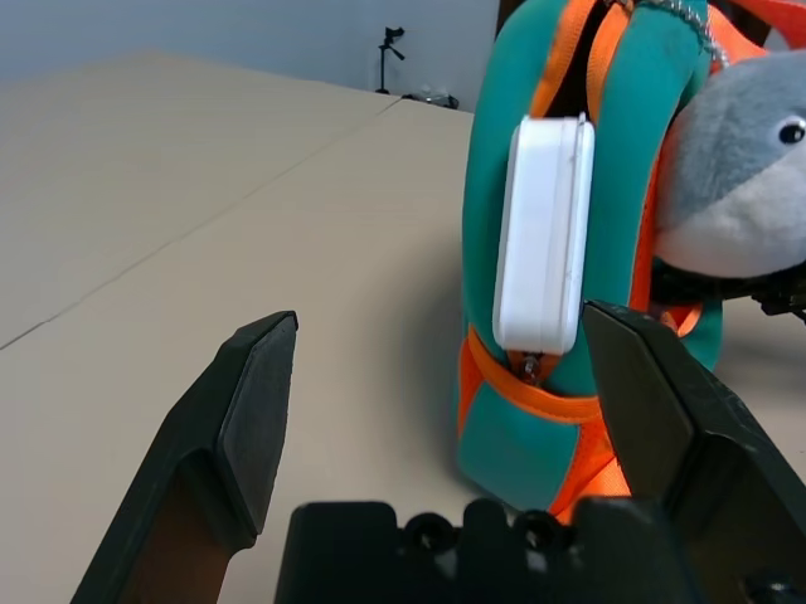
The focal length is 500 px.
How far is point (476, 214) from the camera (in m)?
0.216
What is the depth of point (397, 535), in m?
0.064
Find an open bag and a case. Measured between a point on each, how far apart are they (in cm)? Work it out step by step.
Open bag: at (504, 102), depth ≈ 20.6 cm
Case: at (543, 233), depth ≈ 17.9 cm
Offset in the image plane ≈ 5.9 cm
Depth offset = 20.6 − 17.9 = 2.7 cm
Straight-line distance = √(offset in the image plane² + depth offset²) = √(5.9² + 2.7²) = 6.5 cm
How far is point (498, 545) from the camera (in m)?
0.062
